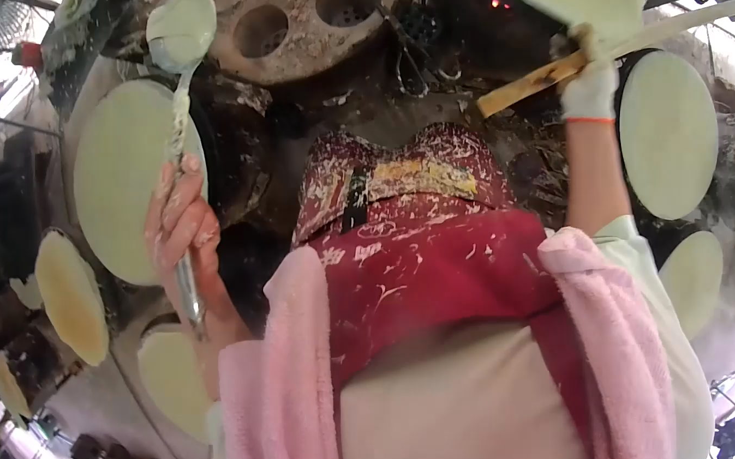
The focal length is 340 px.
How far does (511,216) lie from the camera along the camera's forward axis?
0.276 m

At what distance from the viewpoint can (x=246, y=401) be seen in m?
0.201

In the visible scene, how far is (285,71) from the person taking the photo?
1.655 ft

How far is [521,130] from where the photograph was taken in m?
0.943

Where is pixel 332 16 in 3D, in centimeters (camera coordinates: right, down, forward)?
(-10.0, -46.8, 63.5)

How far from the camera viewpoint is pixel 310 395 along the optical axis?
7.46 inches

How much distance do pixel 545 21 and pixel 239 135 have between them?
66.9 centimetres

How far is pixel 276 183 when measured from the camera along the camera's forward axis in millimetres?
1184

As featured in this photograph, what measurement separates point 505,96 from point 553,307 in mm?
304

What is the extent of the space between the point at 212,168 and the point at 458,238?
0.457m

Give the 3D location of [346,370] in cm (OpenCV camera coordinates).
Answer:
(-1.8, 10.0, 22.5)

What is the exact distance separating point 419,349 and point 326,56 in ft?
1.549

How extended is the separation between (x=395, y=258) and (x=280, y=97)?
29.76 inches

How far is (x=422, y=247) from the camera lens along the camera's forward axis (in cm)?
25.4

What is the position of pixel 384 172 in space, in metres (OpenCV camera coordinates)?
(0.023, -0.081, 0.472)

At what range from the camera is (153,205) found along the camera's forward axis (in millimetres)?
235

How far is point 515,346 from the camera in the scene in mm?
201
